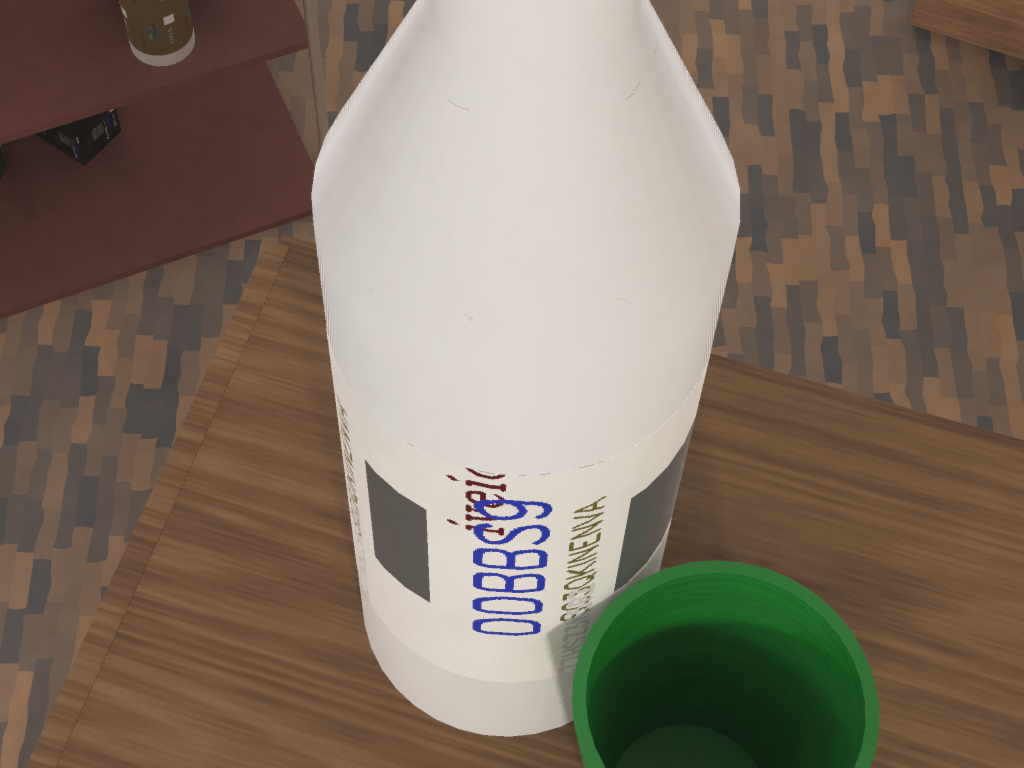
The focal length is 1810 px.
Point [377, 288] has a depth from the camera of 0.302 metres.
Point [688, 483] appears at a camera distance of 0.500 metres.
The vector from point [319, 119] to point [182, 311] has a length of 0.247 metres.
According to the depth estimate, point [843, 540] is 0.493 metres from the camera.
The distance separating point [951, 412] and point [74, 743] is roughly 1.451 metres.
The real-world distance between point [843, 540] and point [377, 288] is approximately 0.229 metres.
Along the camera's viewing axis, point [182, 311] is 1.838 metres out.
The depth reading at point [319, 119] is 1.764 metres.
